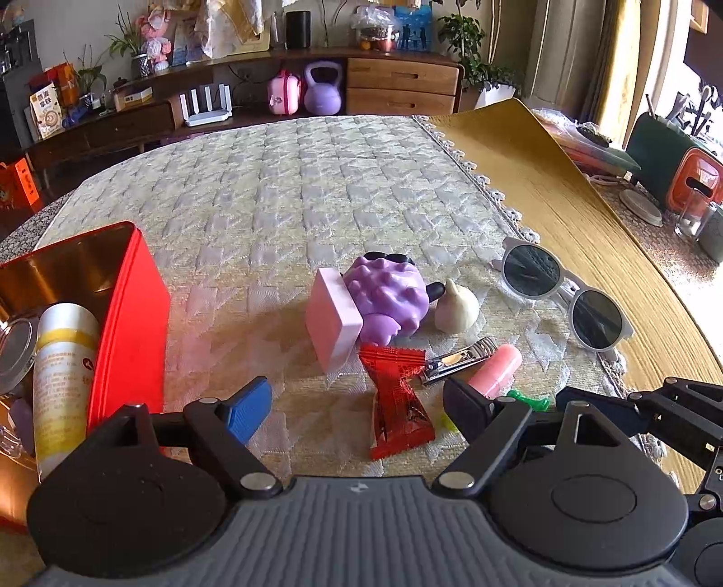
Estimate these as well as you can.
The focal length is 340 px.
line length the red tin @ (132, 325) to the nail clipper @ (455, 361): 17.5 cm
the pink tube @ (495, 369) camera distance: 16.8 cm
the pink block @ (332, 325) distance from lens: 16.6 cm
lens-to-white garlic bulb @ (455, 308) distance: 18.8 cm
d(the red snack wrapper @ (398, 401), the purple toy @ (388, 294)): 5.2 cm
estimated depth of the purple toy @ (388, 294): 16.6 cm
